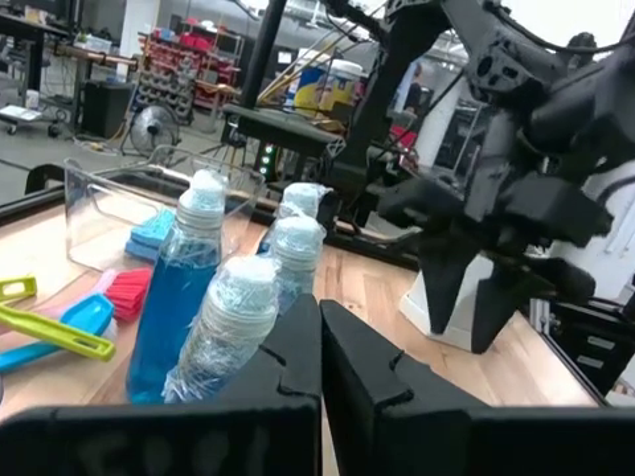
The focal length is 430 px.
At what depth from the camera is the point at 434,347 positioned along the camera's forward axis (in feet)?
1.760

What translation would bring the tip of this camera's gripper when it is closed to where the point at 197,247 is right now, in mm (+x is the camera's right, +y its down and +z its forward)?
(-82, -13, 171)

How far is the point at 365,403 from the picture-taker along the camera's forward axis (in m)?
0.067

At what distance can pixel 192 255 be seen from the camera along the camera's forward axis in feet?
0.923

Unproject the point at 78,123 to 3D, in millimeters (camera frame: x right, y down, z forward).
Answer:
(-2047, -980, 3503)

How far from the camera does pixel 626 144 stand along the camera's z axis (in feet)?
0.982

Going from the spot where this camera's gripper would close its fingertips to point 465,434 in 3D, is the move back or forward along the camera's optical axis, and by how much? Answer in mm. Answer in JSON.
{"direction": "back", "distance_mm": 70}

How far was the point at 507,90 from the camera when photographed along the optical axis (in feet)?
1.180

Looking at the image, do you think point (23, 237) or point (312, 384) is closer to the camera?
point (312, 384)

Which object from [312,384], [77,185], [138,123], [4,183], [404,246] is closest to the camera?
[312,384]

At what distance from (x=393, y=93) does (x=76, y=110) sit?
3594mm

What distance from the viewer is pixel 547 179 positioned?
315 mm

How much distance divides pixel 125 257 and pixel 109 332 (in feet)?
0.446

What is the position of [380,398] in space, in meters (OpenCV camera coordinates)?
(0.009, 0.023, 0.062)

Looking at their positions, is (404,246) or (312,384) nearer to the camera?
(312,384)

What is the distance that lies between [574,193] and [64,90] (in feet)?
14.192

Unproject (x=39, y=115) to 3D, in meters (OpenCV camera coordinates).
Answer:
(-2.299, -1.010, 3.344)

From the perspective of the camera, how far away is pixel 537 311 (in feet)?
2.324

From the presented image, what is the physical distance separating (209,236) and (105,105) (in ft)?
12.214

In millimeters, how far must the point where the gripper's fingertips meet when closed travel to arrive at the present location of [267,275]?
75

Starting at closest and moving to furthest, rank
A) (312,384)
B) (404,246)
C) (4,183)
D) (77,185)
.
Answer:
(312,384) → (77,185) → (404,246) → (4,183)

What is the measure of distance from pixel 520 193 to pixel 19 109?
13.488 feet

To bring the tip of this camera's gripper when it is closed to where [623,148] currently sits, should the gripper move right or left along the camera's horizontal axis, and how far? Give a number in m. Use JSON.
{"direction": "right", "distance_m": 0.203}

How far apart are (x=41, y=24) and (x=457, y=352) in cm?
396.8

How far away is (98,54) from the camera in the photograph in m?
3.413

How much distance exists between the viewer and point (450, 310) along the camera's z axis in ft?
1.132
